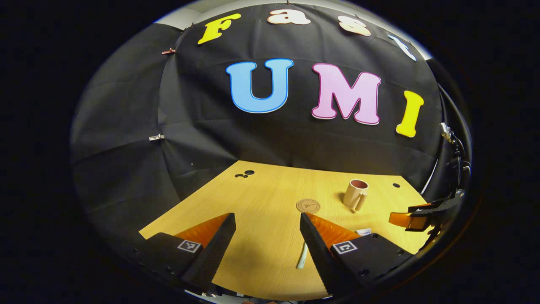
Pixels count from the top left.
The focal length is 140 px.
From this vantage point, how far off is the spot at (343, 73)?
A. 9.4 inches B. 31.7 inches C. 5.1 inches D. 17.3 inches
D
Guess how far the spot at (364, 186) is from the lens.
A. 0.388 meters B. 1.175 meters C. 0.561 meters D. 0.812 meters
A
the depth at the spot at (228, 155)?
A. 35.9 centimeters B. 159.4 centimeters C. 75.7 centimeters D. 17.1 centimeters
C
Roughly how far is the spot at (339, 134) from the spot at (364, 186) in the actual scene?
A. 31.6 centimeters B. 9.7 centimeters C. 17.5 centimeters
A
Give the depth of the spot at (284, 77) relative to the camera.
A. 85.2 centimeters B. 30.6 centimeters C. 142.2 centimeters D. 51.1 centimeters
D
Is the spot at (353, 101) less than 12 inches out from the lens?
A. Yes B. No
B
